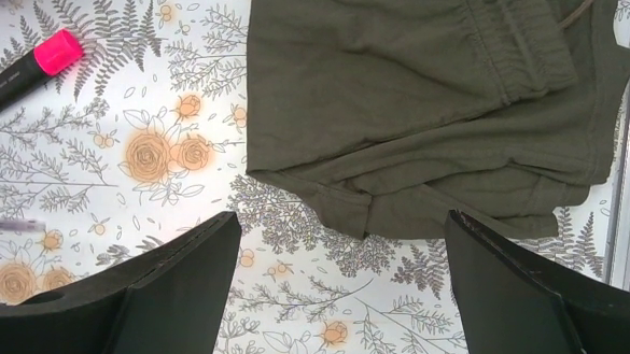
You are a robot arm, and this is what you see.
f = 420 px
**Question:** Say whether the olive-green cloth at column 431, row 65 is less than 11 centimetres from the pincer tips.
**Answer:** no

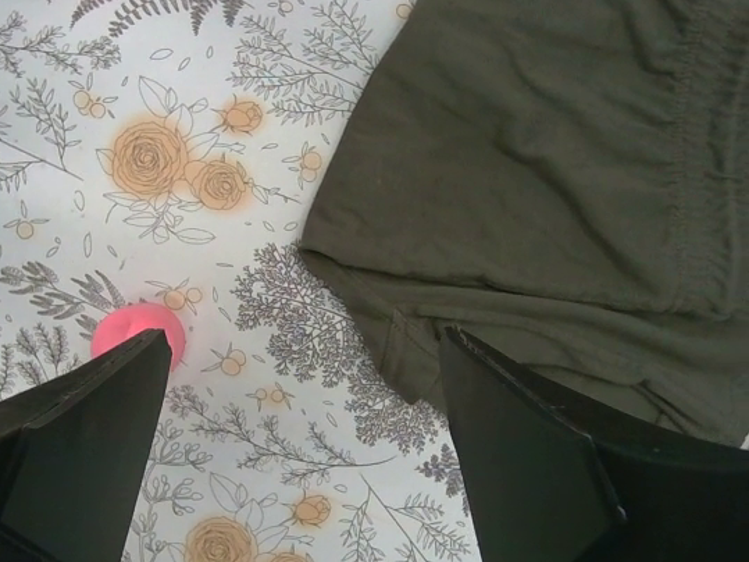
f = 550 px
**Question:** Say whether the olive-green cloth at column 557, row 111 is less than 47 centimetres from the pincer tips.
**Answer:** yes

